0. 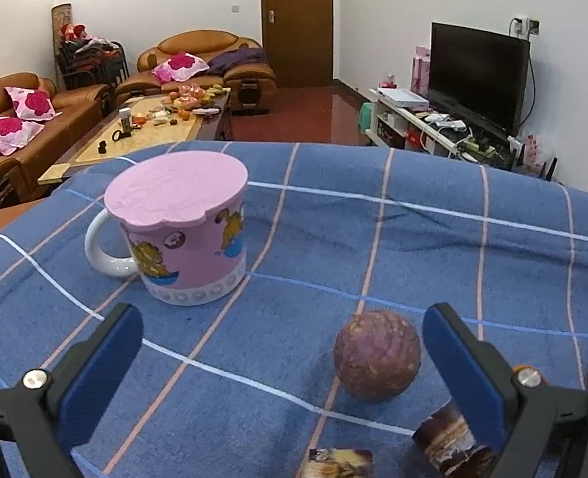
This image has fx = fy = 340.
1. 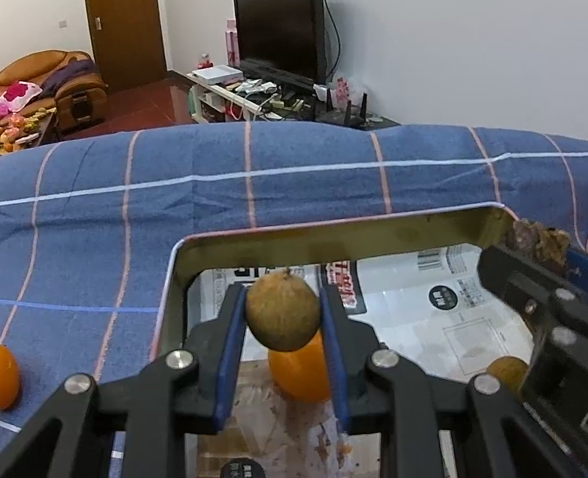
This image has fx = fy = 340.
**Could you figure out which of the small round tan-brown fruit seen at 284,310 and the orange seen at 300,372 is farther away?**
My answer is the orange.

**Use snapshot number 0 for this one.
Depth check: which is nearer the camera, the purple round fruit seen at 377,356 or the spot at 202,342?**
The purple round fruit seen at 377,356, by the look of it.

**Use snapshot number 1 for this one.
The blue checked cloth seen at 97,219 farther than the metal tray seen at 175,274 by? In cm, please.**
Depth difference is 6 cm.

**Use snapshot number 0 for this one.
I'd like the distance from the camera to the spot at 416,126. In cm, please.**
165 cm or so.

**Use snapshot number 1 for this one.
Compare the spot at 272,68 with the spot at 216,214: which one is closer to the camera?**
the spot at 216,214

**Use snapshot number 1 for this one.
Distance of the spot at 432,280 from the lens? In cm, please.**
About 20 cm.

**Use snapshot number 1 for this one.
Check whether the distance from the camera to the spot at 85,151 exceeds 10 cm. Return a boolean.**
true

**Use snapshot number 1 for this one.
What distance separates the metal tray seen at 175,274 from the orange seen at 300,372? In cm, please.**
approx 8 cm

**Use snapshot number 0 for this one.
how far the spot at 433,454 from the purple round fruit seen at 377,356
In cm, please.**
Looks like 6 cm.

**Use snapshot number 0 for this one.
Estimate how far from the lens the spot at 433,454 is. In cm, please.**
Depth: 13 cm.

